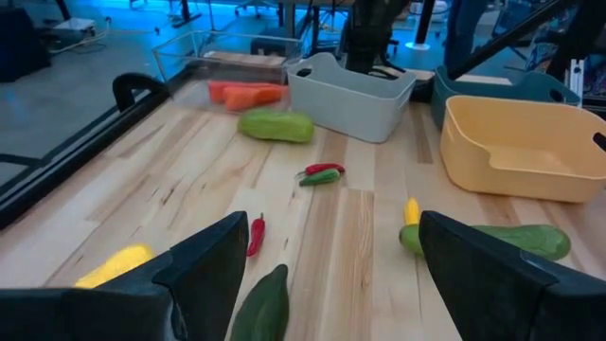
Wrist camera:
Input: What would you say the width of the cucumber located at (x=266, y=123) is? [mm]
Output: 44 mm
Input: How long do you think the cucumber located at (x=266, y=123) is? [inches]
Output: 4.6 in
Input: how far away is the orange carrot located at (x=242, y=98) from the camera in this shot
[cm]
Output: 54.8 cm
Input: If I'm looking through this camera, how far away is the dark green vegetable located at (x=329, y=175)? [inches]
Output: 16.1 in
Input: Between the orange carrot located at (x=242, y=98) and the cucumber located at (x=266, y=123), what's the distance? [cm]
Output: 11.1 cm
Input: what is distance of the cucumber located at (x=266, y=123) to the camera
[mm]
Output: 469 mm
